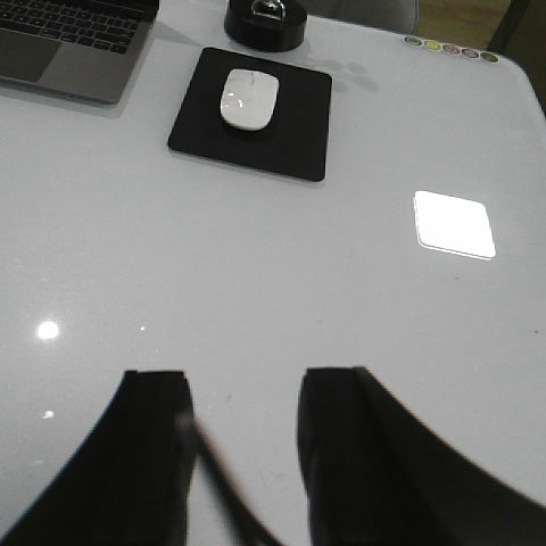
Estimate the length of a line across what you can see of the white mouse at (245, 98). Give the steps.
Actual size ≈ 5.8 cm
Endpoints: (222, 93), (274, 106)
Size in pixels = √((274 − 222)² + (106 − 93)²) = 54 px
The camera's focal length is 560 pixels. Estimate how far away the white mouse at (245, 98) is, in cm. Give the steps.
Depth = focal length × actual size ÷ size in pixels = 560 × 5.8 ÷ 54 = 60.1 cm
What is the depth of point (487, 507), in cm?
6.7
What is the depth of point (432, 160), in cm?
62.2
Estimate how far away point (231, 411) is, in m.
0.395
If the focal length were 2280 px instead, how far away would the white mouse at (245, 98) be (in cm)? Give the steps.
Depth = focal length × actual size ÷ size in pixels = 2280 × 5.8 ÷ 54 = 244.9 cm
